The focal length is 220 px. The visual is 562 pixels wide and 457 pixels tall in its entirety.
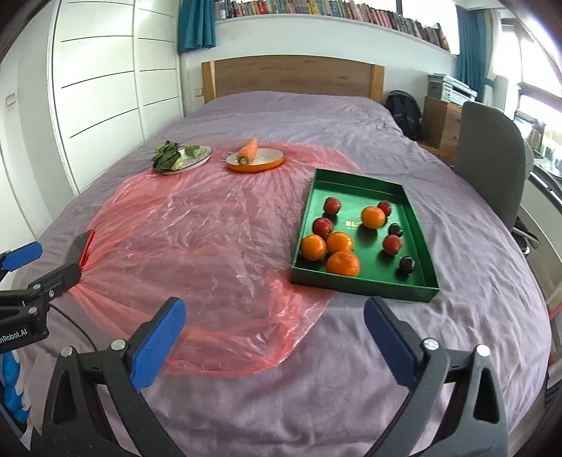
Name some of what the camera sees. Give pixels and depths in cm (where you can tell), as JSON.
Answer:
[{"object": "grey chair", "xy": [492, 154]}, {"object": "green tray", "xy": [374, 249], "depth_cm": 32.9}]

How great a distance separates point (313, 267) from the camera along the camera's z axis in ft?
0.99

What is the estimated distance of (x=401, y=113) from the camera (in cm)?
131.0

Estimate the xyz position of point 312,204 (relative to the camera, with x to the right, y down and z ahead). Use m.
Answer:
(0.074, -0.062, 0.422)

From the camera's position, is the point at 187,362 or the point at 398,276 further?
the point at 398,276

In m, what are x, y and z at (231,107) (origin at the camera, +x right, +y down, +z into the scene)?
(-0.298, -0.892, 1.289)

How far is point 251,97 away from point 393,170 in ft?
3.98

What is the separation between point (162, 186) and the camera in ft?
1.62

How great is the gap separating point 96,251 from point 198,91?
6.284 feet

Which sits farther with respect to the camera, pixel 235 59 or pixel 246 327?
pixel 235 59

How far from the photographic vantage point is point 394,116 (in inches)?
52.26

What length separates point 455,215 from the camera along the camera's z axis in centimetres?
38.7

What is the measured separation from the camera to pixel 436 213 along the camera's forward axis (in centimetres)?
39.2

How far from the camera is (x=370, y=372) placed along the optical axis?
181 millimetres

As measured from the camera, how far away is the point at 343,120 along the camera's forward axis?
42.72 inches

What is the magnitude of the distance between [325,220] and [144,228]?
0.34 m

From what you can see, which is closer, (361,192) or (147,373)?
(147,373)

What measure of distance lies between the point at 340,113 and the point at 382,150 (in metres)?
0.61
